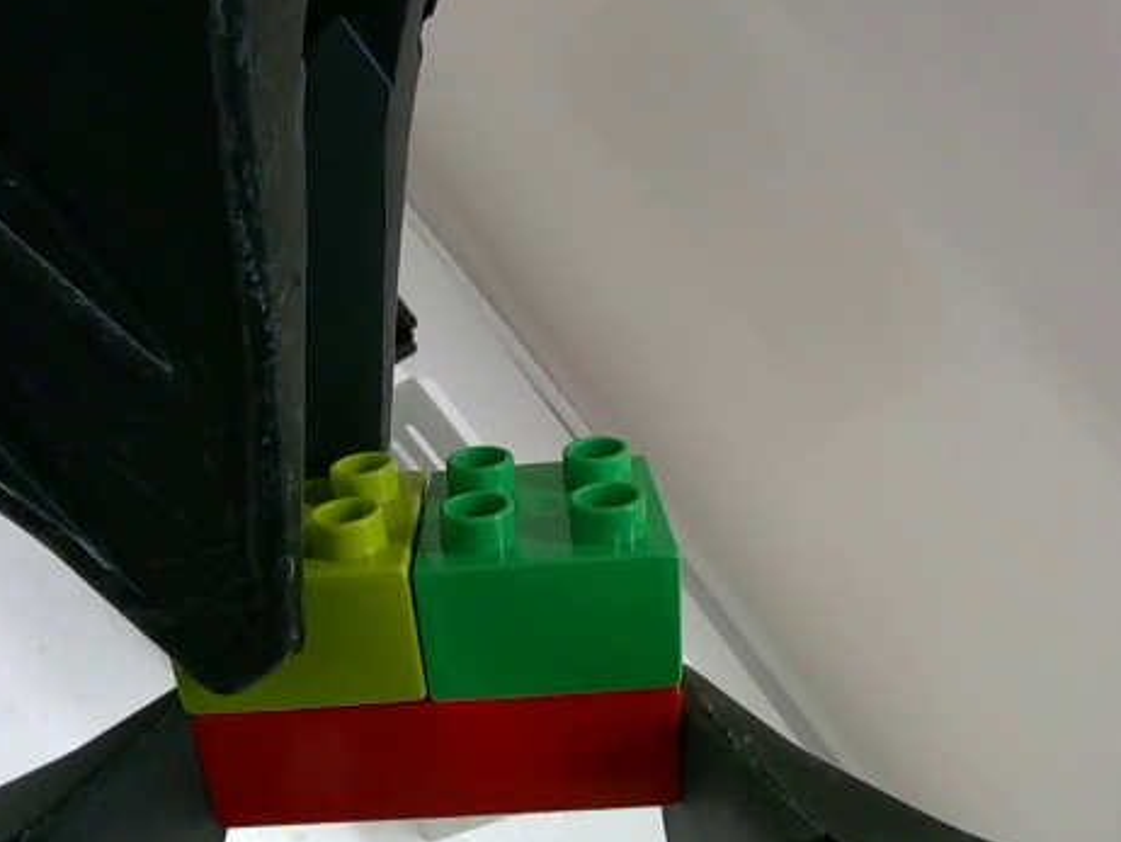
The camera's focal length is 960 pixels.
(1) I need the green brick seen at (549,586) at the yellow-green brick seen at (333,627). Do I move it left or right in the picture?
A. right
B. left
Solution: B
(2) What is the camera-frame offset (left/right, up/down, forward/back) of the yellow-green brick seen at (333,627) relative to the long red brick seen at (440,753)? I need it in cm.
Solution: 1.3 cm left, 1.7 cm up and 0.9 cm back
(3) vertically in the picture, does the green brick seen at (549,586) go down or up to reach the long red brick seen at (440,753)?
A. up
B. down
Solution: B
